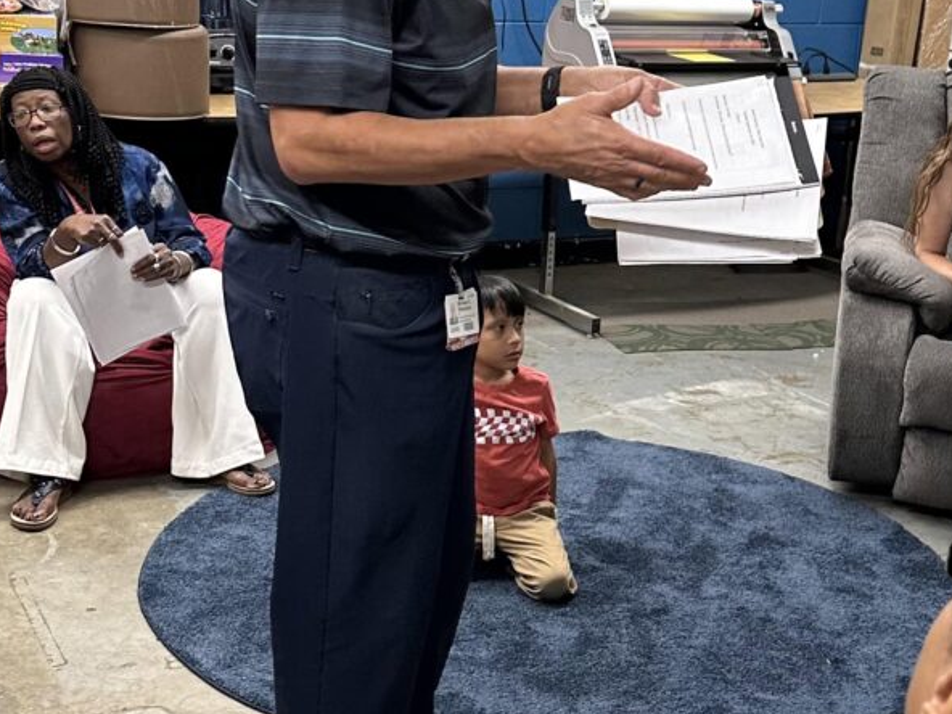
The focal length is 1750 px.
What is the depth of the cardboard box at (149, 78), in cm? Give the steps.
Edges: (75, 72), (210, 72)
Real size ≈ 36.0 cm
Size in the image = 210 - 75 = 135 px
Depth = focal length × real size / size in the image = 1750 × 36.0 / 135 = 466.7 cm
